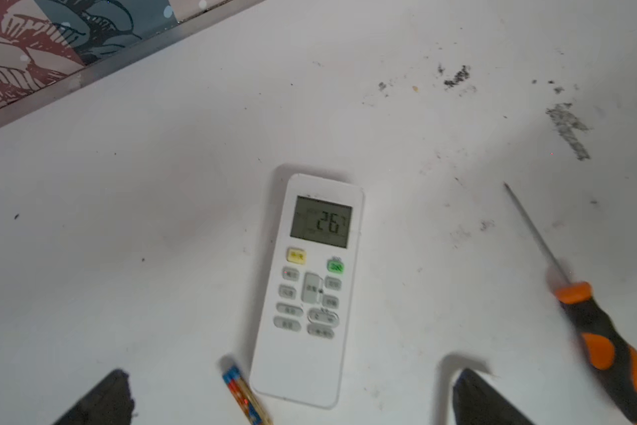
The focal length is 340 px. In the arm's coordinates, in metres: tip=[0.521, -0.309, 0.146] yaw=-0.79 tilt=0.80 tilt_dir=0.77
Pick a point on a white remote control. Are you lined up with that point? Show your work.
White remote control: at (305, 315)
Going straight down, the gripper lands at: (282, 349)
Gap right in the image ≈ 0.015 m
Gap up in the image ≈ 0.018 m
Image right, in the arm's axes = (cos(yaw), sin(yaw)) = (cos(-0.79), sin(-0.79)) = (0.704, -0.710)
Image up, in the arm's axes = (-sin(yaw), cos(yaw)) = (0.710, 0.704)
Move = gap right × image right + gap up × image up = 0.015 × (0.704, -0.710) + 0.018 × (0.710, 0.704) = (0.023, 0.002) m
Target = tip + move = (0.521, -0.309) + (0.023, 0.002) = (0.544, -0.307) m
Length of the move = √(0.023² + 0.002²) = 0.023 m
Lined up (within 0.02 m)? 0.023 ≥ 0.02, so no
